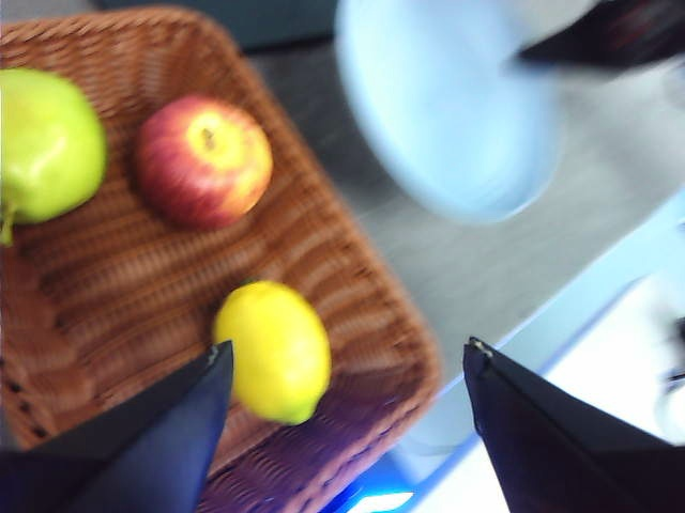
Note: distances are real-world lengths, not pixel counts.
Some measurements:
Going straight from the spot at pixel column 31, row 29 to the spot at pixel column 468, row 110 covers 27 centimeters.
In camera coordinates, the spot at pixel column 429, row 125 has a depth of 33 centimeters.
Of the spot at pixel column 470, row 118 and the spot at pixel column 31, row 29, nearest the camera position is the spot at pixel column 31, row 29.
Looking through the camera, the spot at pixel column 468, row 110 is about 35 centimeters away.
